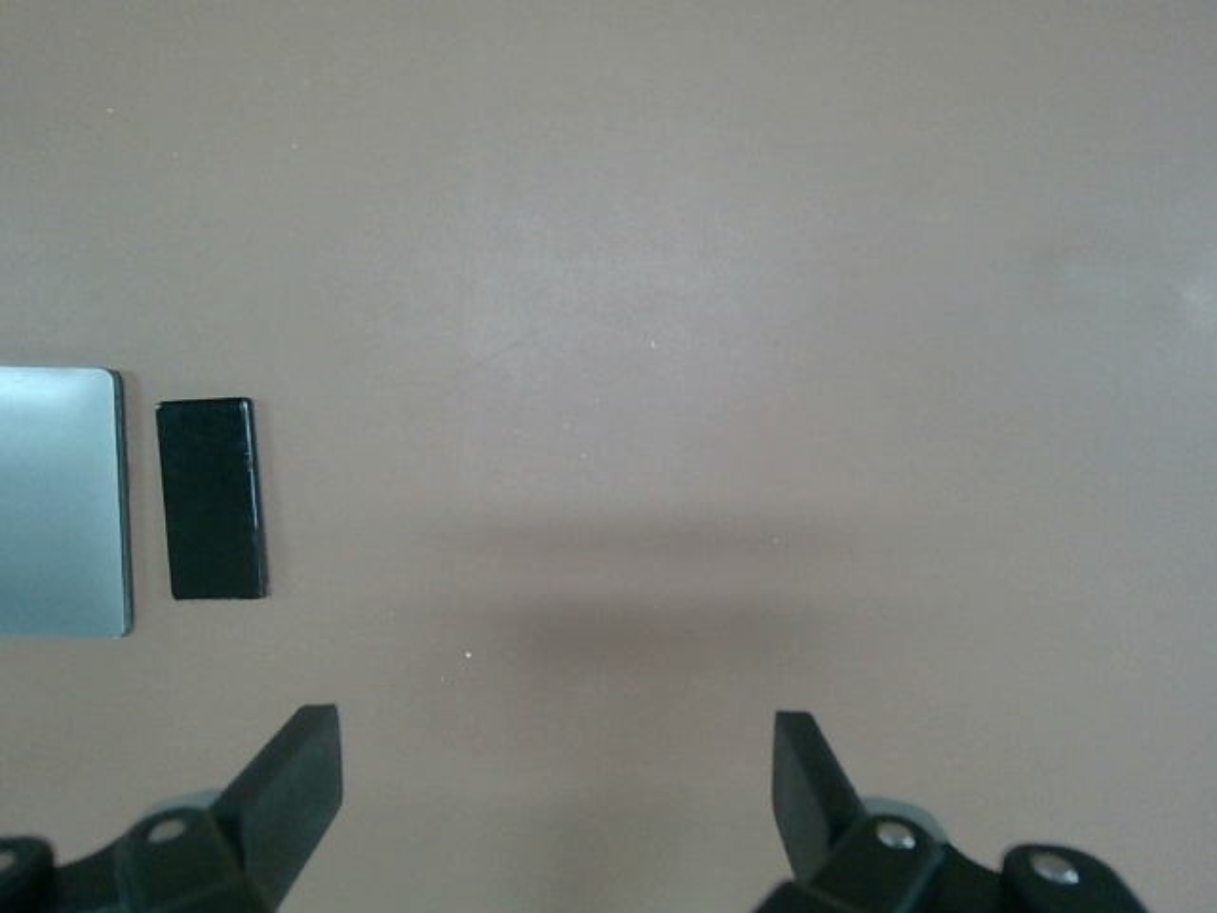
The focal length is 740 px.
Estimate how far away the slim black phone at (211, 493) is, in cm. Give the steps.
Actual span: about 15.4 cm
Edges: (203, 400), (220, 597)
Apparent span = sqrt((220 - 203)^2 + (597 - 400)^2) = 198 px
Depth = focal length * actual span / apparent span = 740 * 15.4 / 198 = 57.6 cm
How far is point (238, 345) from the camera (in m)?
0.560
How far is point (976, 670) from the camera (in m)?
0.580
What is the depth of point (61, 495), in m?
0.568
